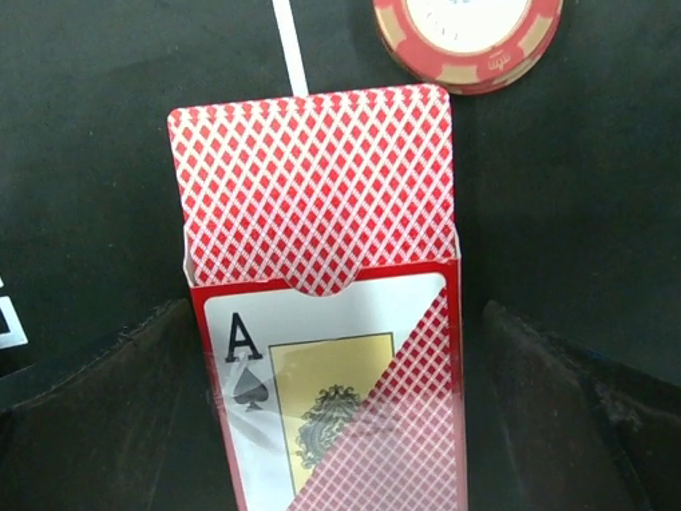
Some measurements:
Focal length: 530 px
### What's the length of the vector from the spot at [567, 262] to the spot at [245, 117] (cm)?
9.7 cm

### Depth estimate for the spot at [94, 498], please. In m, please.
0.098 m

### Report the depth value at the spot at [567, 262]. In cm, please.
14.8 cm

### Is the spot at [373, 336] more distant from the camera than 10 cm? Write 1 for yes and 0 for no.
1

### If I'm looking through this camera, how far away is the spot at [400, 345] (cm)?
13.1 cm

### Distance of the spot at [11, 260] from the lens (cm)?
14.5 cm

